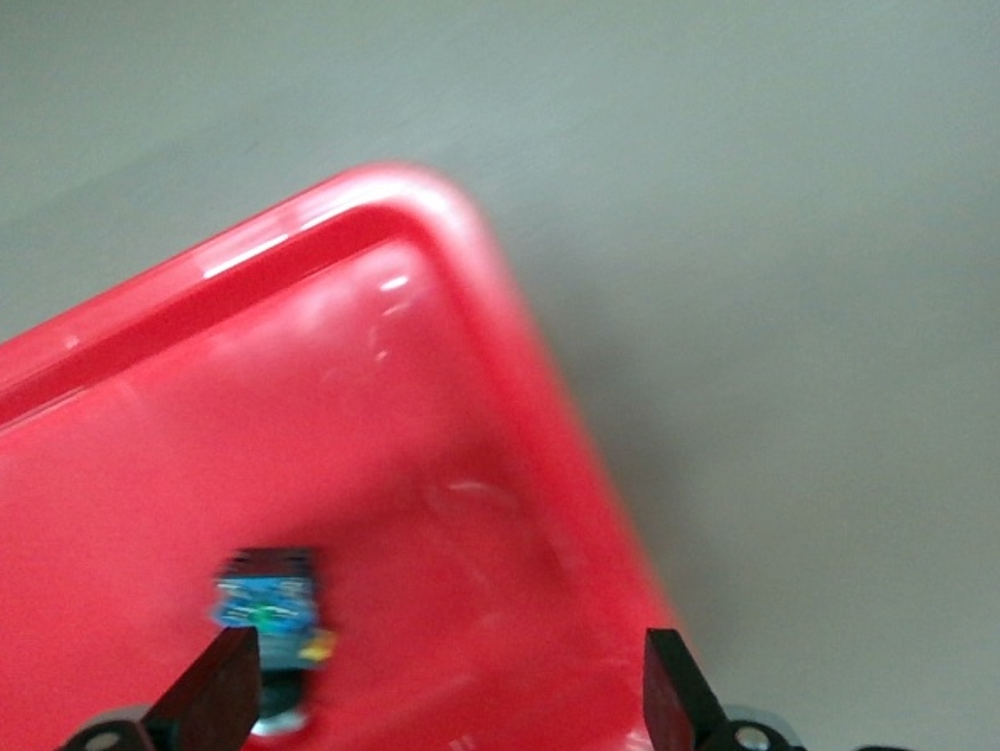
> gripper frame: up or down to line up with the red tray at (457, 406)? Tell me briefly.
You'd move up.
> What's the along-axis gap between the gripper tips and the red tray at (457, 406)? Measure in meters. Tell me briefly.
0.112 m along the approach axis.
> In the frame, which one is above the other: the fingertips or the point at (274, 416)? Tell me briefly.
The point at (274, 416) appears above the fingertips in the frame.
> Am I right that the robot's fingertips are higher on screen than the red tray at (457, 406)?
No.
